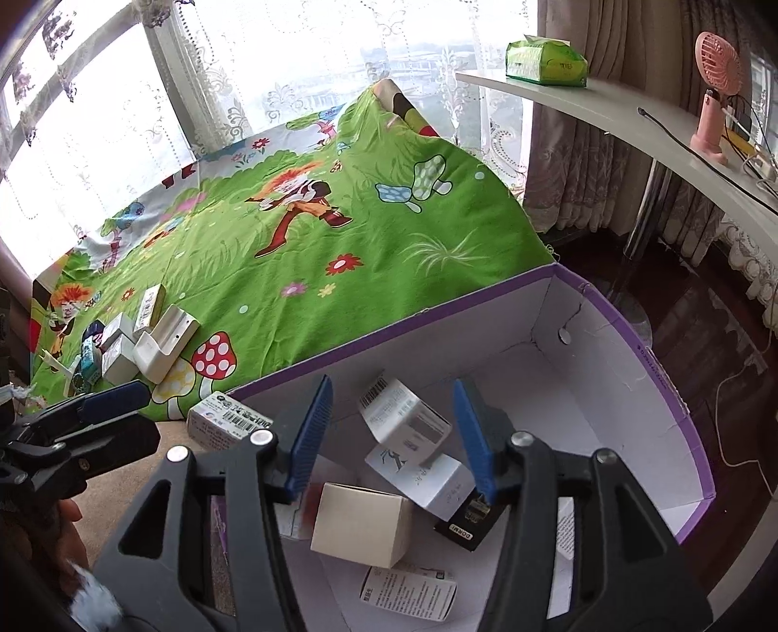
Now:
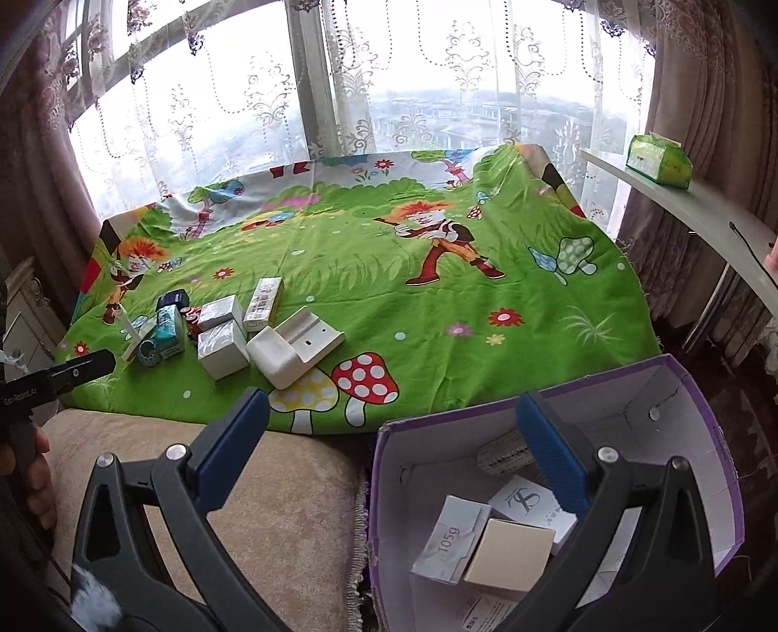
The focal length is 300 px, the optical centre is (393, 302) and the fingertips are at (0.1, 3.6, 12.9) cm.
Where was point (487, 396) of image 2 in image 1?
[311, 352]
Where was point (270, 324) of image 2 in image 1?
[149, 329]
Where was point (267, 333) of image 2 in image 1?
[143, 338]
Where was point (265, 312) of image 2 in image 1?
[147, 319]
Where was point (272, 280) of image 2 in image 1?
[154, 288]
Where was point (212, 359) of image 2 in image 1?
[111, 372]
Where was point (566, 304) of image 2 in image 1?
[409, 232]
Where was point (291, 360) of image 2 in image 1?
[156, 356]
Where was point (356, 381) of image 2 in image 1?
[207, 361]
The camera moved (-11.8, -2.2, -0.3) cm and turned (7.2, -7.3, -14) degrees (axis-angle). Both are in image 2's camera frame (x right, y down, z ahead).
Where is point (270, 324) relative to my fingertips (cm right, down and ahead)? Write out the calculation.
In image 1: (149, 329)
Lens distortion: too large to triangulate
Depth ≈ 29.8 cm
Right of the camera ≈ -13.0 cm
Down from the camera ≈ 2.4 cm
Offset = (right, down, depth) − fingertips = (-13.0, 2.4, 29.8) − (0.1, 3.6, 12.9) = (-13.1, -1.2, 16.9) cm
If I closed now, would that point be between the fingertips? no
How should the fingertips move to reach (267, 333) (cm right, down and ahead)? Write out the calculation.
In image 1: (143, 338)
Lens distortion: too large to triangulate
Depth ≈ 26.4 cm
Right of the camera ≈ -11.9 cm
Down from the camera ≈ 3.0 cm
Offset = (right, down, depth) − fingertips = (-11.9, 3.0, 26.4) − (0.1, 3.6, 12.9) = (-12.0, -0.6, 13.5) cm
If I closed now, would that point be between the fingertips? no
